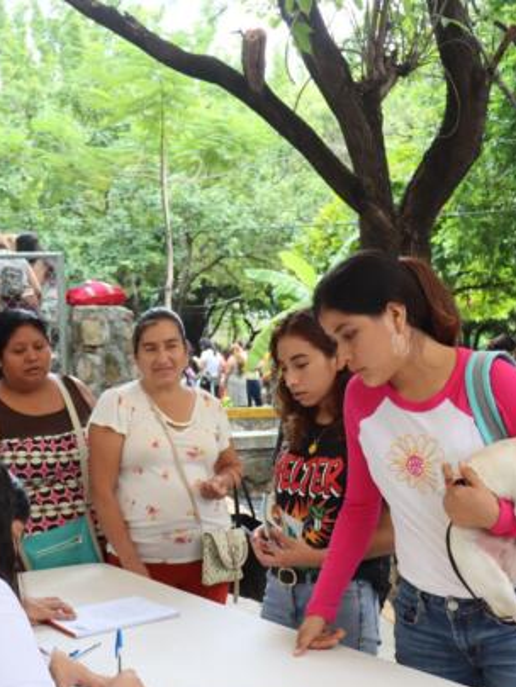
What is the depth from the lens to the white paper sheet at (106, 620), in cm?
273.3
